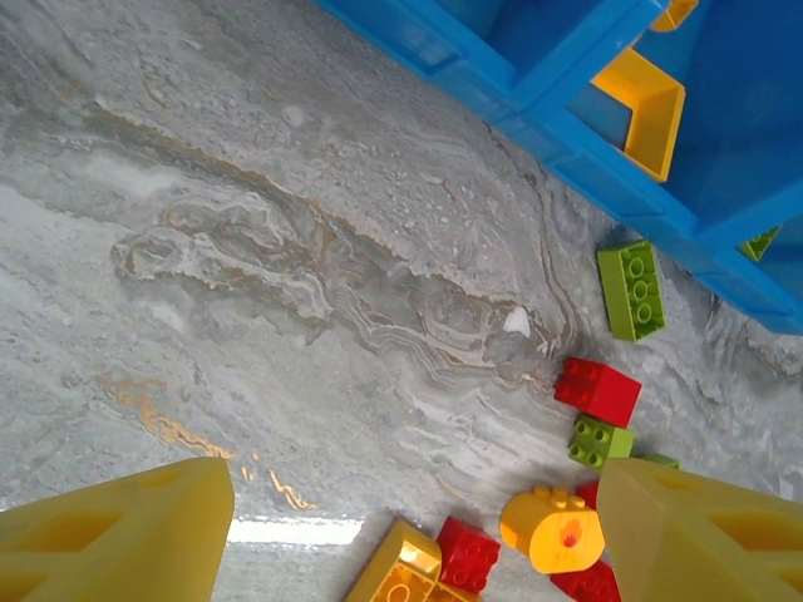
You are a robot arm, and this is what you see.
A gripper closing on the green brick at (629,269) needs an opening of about 37 mm.
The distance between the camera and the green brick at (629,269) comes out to 324 mm.
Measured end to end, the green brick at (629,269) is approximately 64 mm.
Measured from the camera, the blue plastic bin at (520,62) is 241 mm away.
